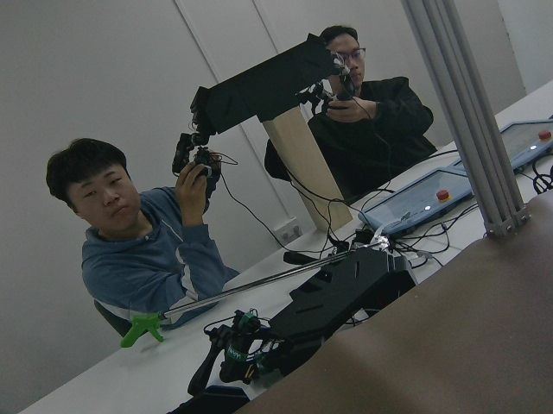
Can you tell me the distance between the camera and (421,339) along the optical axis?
0.536 m

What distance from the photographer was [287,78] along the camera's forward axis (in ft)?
3.675

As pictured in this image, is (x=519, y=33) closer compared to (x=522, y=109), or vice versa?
(x=522, y=109)

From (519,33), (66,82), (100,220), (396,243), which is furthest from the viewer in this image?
(519,33)

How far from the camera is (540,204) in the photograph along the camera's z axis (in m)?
0.674

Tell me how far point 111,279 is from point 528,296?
94.8 cm

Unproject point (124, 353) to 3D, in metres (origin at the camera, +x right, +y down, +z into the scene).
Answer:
(-0.435, 0.413, 1.151)

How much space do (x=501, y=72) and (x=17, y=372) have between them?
3.103 m

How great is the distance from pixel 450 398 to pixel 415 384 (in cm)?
4.5

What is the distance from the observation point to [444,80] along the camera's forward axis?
576 millimetres

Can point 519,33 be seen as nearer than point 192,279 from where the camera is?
No

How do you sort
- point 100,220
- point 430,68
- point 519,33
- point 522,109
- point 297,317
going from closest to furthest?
point 430,68
point 297,317
point 100,220
point 522,109
point 519,33

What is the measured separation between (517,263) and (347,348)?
274mm

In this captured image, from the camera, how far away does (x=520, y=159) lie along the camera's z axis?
1.030 metres

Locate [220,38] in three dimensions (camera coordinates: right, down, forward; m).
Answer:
(-0.325, -0.992, 2.327)

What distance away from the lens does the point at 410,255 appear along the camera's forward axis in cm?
91.8

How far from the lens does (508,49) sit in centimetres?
219.8

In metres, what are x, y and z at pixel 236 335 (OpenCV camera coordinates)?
(-0.077, 0.238, 0.760)

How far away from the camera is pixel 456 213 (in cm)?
98.8

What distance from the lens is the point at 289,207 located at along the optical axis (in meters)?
2.628

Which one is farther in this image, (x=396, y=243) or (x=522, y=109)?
(x=522, y=109)

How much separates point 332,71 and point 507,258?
2.516 ft

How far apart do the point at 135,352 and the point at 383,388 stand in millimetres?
843
